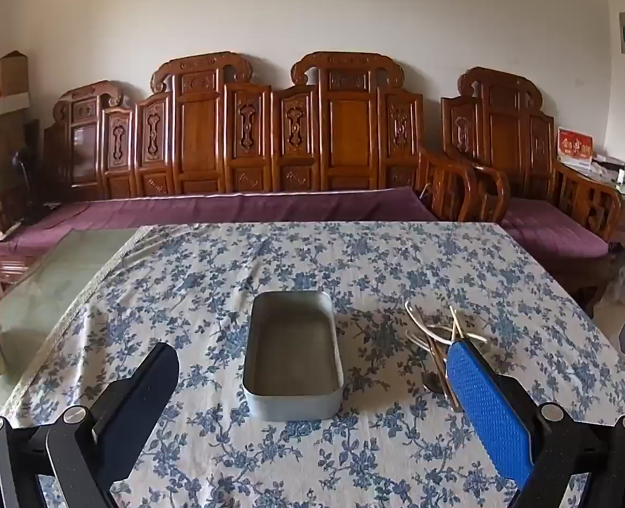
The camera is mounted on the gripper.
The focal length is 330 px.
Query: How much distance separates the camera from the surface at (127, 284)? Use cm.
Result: 63.2 centimeters
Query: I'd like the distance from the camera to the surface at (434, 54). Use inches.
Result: 52.0 inches
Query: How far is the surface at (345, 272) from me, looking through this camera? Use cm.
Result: 68.1 centimeters
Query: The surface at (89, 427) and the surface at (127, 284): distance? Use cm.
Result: 66.3 centimeters
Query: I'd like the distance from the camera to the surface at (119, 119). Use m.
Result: 1.408 meters
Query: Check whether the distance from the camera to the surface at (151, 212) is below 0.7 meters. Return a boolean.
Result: false
